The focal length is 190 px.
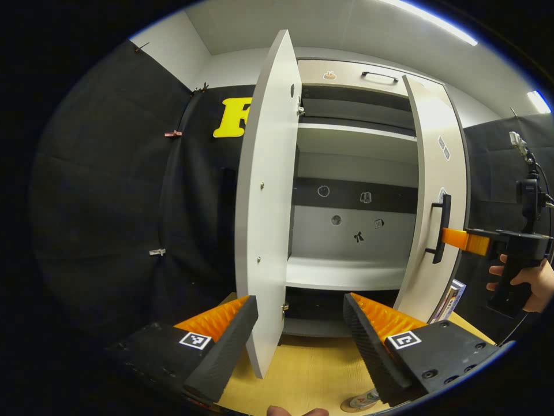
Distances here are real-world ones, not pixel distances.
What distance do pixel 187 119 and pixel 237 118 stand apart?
0.317 meters

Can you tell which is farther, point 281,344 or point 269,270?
point 281,344

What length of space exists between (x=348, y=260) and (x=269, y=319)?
1.482ft

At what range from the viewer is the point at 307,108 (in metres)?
0.587

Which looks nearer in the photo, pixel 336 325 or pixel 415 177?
pixel 336 325

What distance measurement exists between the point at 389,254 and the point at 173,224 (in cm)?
109.0

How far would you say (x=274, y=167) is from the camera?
0.869ft

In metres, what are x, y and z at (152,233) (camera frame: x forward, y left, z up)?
(0.810, 0.665, -0.148)

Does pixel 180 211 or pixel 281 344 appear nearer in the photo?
pixel 281 344

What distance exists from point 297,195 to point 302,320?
0.528 meters

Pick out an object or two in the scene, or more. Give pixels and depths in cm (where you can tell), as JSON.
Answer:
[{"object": "tall white two-door cabinet", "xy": [359, 173], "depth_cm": 67.0}, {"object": "pale wooden floor", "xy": [307, 370]}, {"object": "stand", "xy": [529, 190]}]

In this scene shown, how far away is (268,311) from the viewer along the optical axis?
0.272 meters

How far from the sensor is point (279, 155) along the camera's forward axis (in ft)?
0.936

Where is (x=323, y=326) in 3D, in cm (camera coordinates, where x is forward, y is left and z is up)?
(46.6, -13.5, -43.2)

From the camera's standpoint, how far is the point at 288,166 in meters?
0.357

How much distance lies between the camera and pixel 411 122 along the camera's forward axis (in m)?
0.502

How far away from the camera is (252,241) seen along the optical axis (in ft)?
0.650

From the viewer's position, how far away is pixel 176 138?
2.908 ft
